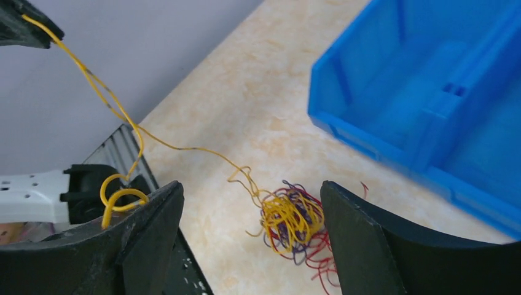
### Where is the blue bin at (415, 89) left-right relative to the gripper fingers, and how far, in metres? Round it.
right: 0.22

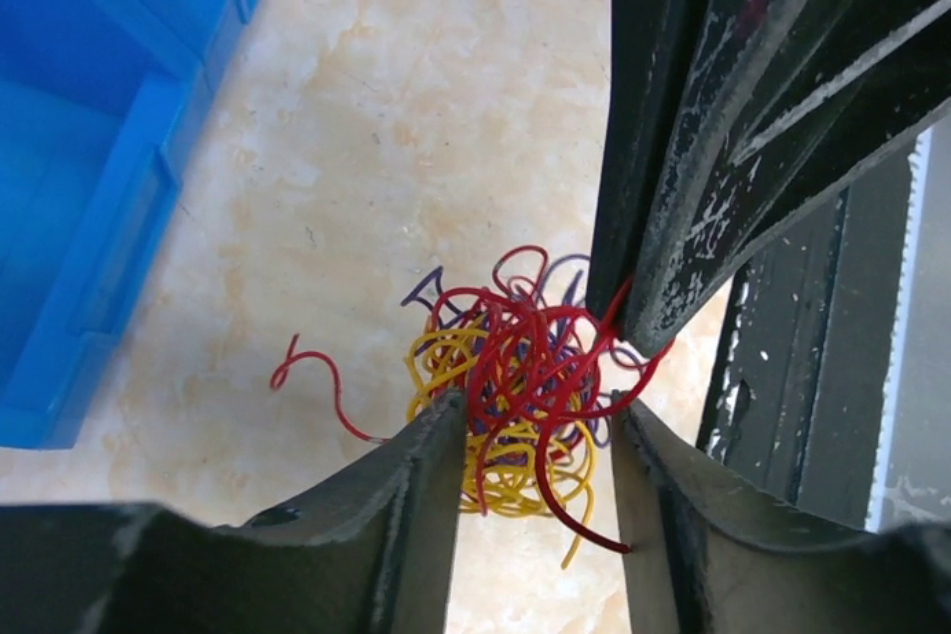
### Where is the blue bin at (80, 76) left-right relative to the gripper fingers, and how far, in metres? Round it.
left: 0.18

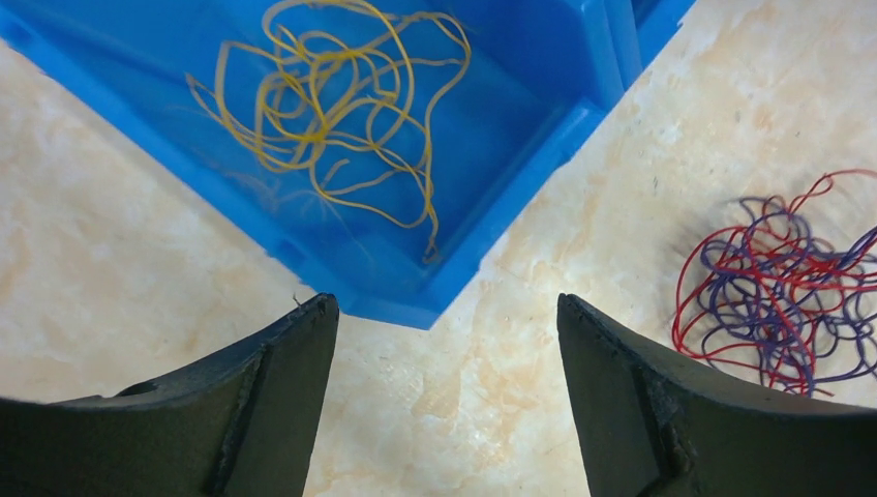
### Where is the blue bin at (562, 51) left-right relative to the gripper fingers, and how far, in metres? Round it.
right: 0.05

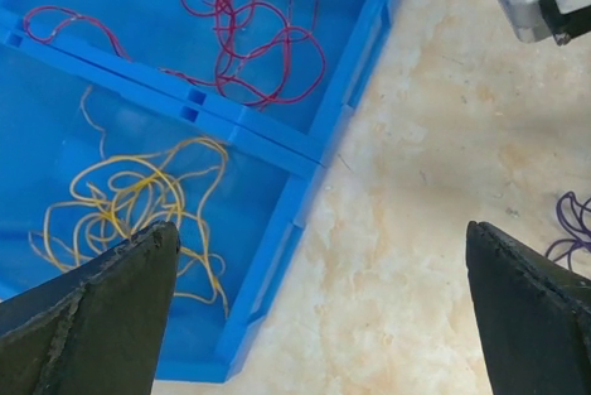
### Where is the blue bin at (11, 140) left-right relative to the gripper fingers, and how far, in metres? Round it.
left: 0.23

